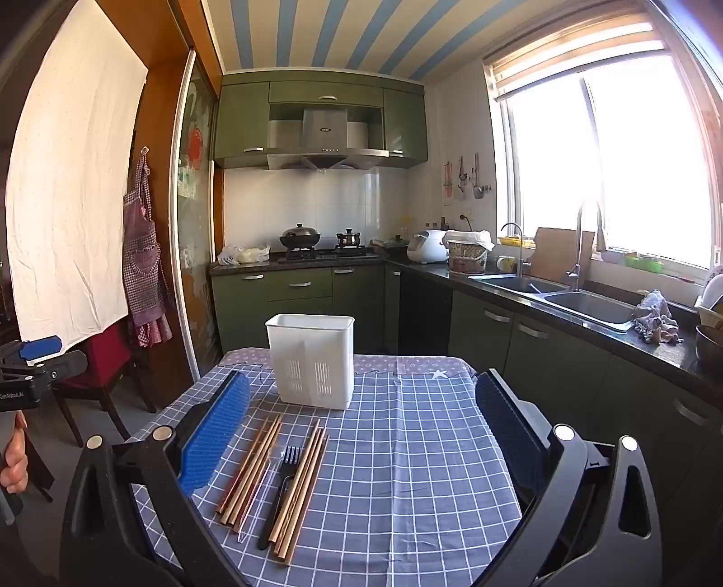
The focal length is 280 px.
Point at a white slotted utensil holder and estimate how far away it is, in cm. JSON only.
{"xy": [312, 359], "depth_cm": 44.7}
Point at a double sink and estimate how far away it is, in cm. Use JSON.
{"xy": [565, 294], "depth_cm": 91.2}
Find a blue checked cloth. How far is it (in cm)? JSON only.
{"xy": [407, 474], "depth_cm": 31.6}
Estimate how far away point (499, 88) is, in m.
1.370
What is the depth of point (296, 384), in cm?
46.9
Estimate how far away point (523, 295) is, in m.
0.886
